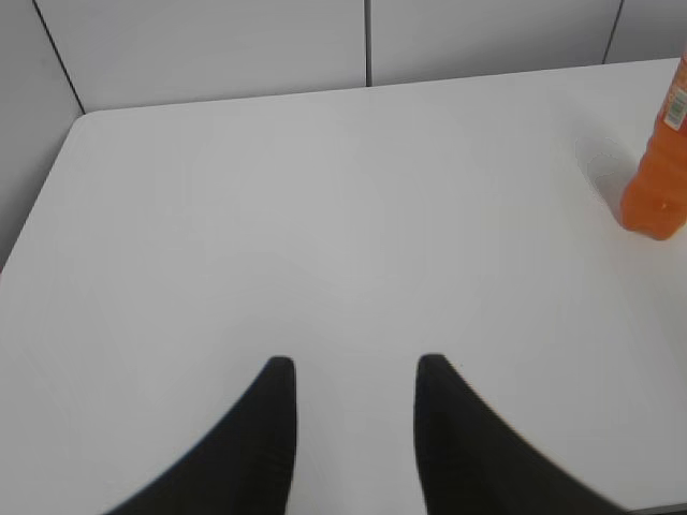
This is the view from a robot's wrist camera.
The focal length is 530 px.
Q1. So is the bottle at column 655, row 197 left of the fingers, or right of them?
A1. right

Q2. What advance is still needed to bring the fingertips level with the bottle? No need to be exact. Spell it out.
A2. fourteen inches

